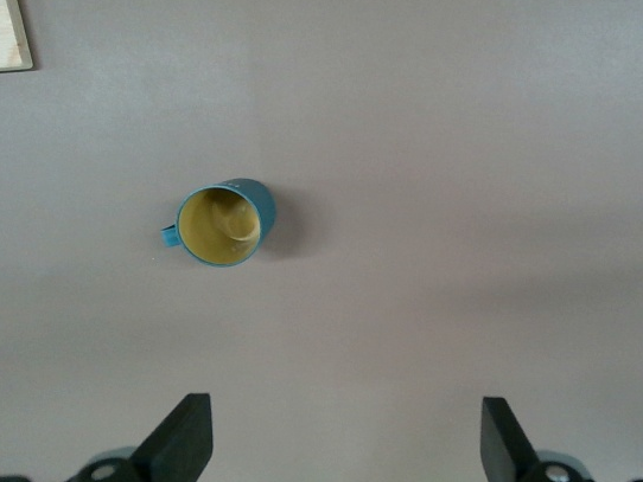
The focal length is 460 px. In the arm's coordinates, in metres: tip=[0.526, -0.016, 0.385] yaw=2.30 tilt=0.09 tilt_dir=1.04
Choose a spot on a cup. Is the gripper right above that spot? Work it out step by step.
Cup: at (227, 217)
Spot straight below the gripper: (359, 224)
Offset right in the picture ≈ -0.152 m
Offset up in the picture ≈ 0.013 m
Picture right, in the arm's axes = (cos(yaw), sin(yaw)) = (cos(2.30), sin(2.30)) = (-0.666, 0.746)
Picture up, in the arm's axes = (-sin(yaw), cos(yaw)) = (-0.746, -0.666)
Move = offset right × picture right + offset up × picture up = -0.152 × (-0.666, 0.746) + 0.013 × (-0.746, -0.666) = (0.092, -0.122) m
Target = tip + move = (0.526, -0.016) + (0.092, -0.122) = (0.618, -0.138) m
Distance to move = √(0.092² + (-0.122)²) = 0.153 m
Lined up (within 0.02 m)? 0.153 ≥ 0.02, so no
